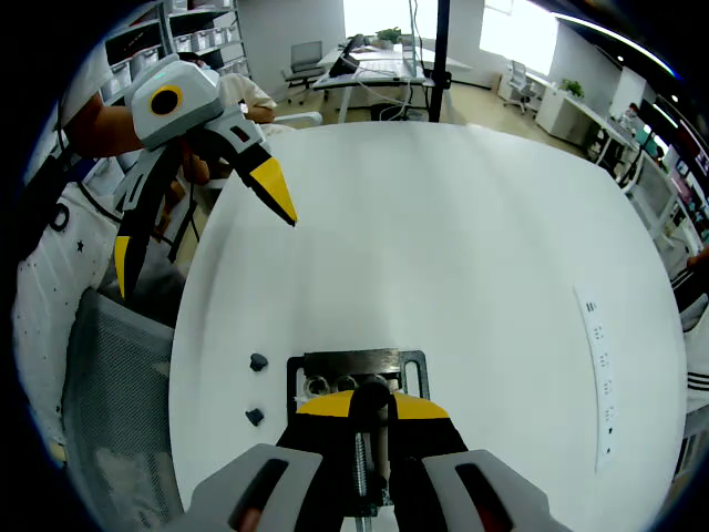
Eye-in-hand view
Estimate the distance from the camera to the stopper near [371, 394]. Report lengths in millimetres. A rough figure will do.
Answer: 117
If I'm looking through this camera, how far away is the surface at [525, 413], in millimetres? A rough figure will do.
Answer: 183
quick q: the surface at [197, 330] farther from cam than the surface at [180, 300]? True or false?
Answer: false
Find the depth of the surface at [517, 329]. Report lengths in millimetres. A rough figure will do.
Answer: 229
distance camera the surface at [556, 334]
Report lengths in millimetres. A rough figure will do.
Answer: 220
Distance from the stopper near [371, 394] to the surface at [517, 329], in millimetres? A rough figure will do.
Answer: 207
